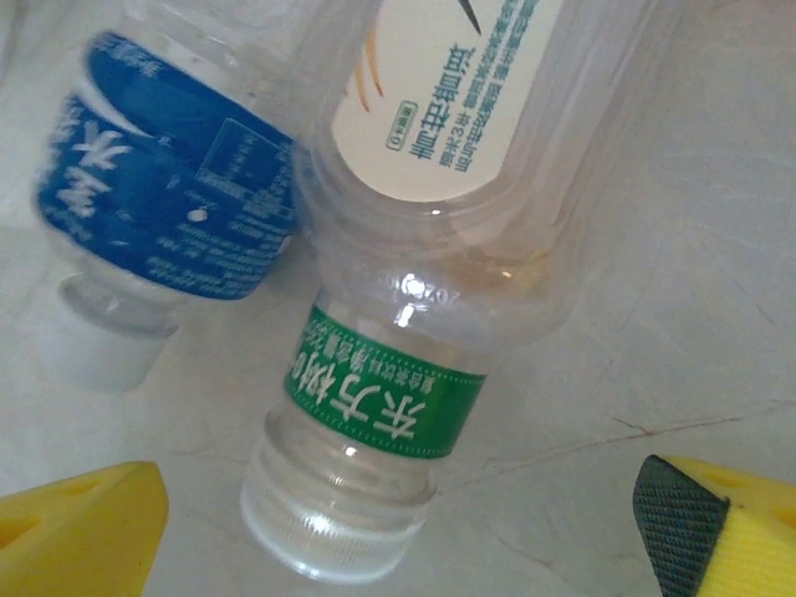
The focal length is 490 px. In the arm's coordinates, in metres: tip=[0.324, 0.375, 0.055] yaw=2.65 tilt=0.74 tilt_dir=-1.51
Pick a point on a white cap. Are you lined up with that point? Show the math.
White cap: pixel (97, 355)
Spot straight below the gripper: (401, 483)
Error right in the picture ≈ -0.091 m
Error up in the picture ≈ 0.027 m
Picture right, in the arm's axes = (cos(yaw), sin(yaw)) = (cos(2.65), sin(2.65)) = (-0.882, 0.472)
Picture up, in the arm's axes = (-sin(yaw), cos(yaw)) = (-0.472, -0.882)
Move = error right × picture right + error up × picture up = -0.091 × (-0.882, 0.472) + 0.027 × (-0.472, -0.882) = (0.068, -0.067) m
New position = tip + move = (0.324, 0.375) + (0.068, -0.067) = (0.392, 0.308) m
Length of the move = √(0.068² + (-0.067)²) = 0.095 m
Lined up (within 0.02 m)? 0.095 ≥ 0.02, so no
